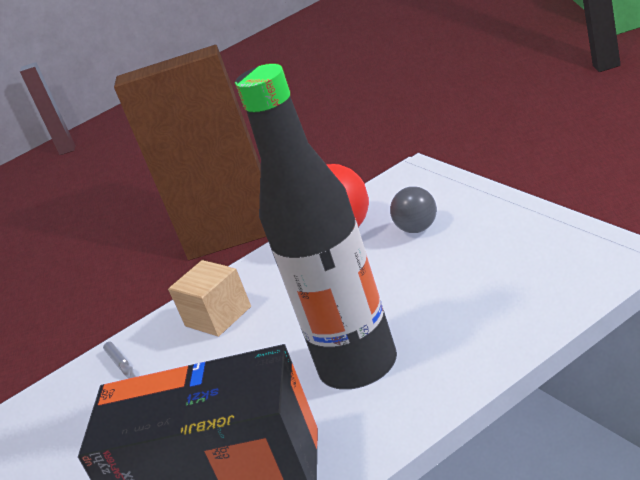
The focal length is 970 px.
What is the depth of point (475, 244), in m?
0.790
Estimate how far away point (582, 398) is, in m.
0.896
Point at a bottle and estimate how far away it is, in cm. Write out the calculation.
Position in the image: (315, 241)
Edge pixels: (268, 240), (352, 212)
Size in the image = sqrt((352 - 268)^2 + (240 - 212)^2) = 89 px
Physical size ≈ 5.8 cm
Distance = focal length * physical size / size in the image = 970 * 5.8 / 89 = 63.2 cm
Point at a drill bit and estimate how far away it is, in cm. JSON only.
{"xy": [119, 359], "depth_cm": 78.0}
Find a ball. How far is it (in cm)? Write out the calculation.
Position in the image: (413, 209)
Edge pixels: (390, 209), (436, 209)
Size in the image = 436 - 390 = 46 px
Physical size ≈ 3.8 cm
Distance = focal length * physical size / size in the image = 970 * 3.8 / 46 = 80.1 cm
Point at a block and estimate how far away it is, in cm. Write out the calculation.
Position in the image: (210, 297)
Edge pixels: (183, 321), (238, 274)
Size in the image = sqrt((238 - 183)^2 + (321 - 274)^2) = 72 px
Physical size ≈ 6.2 cm
Distance = focal length * physical size / size in the image = 970 * 6.2 / 72 = 83.5 cm
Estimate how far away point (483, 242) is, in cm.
78.9
